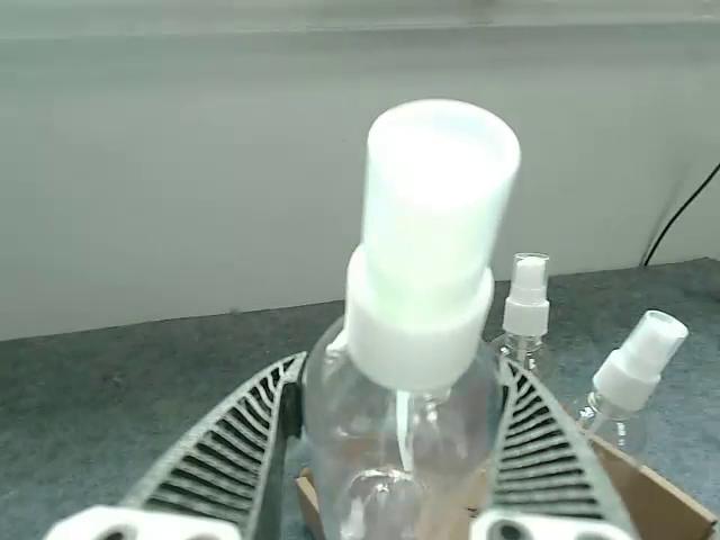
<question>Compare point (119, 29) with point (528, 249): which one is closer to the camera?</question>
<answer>Closer: point (119, 29)</answer>
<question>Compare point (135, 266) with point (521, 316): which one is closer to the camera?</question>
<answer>Closer: point (521, 316)</answer>
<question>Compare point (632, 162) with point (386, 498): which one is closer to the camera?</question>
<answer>Closer: point (386, 498)</answer>
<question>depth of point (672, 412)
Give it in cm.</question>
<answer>Estimated at 36.2 cm.</answer>
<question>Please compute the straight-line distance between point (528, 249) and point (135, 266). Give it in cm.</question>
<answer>Around 35.9 cm, point to point.</answer>
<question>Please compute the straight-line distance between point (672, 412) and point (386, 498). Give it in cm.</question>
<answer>They're about 33.3 cm apart.</answer>
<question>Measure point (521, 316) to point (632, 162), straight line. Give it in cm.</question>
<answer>~28.5 cm</answer>
